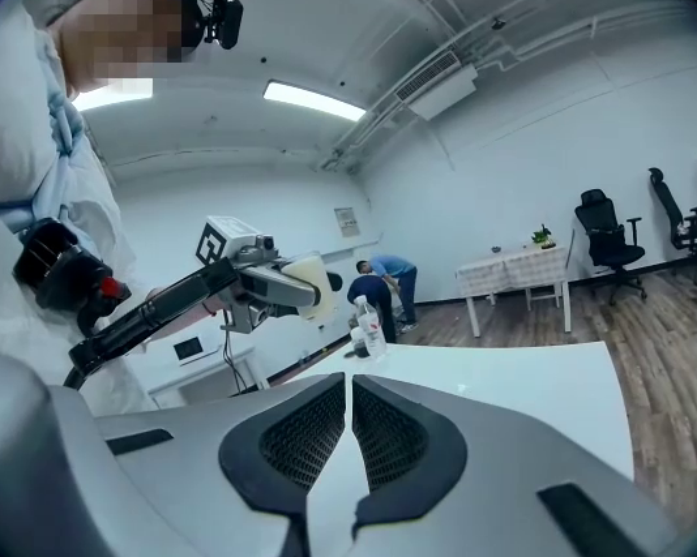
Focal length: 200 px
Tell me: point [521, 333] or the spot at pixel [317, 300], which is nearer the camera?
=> The spot at pixel [317, 300].
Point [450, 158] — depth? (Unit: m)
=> 2.49 meters.
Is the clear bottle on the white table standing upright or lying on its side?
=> Standing upright
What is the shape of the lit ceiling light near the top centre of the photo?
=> The ceiling light is a long, narrow rectangle.
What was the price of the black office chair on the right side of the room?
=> It is not possible to tell the price of the chair from the photo.
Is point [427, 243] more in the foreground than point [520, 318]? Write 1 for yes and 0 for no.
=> 0
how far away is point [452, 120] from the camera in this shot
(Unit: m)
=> 2.26 meters.
